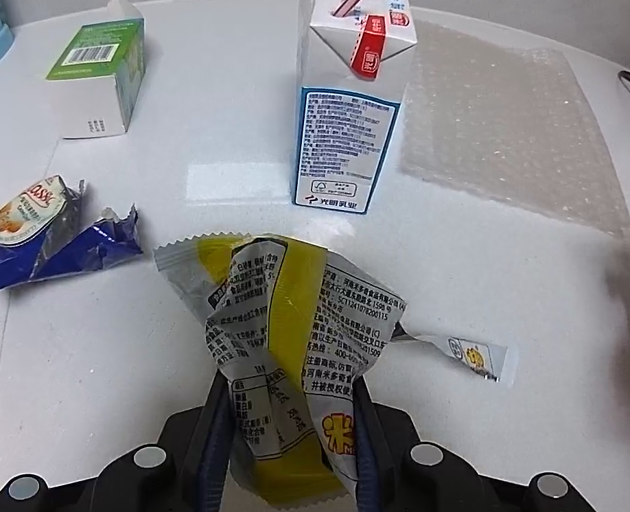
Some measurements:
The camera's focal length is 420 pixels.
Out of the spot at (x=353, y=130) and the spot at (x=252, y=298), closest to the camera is the spot at (x=252, y=298).
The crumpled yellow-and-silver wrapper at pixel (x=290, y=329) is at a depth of 11 cm.
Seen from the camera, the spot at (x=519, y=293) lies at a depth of 21 cm.
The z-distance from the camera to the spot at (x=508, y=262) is 22 cm.
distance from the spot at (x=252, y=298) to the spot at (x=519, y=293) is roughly 16 cm
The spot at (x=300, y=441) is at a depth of 11 cm.
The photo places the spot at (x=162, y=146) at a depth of 24 cm.
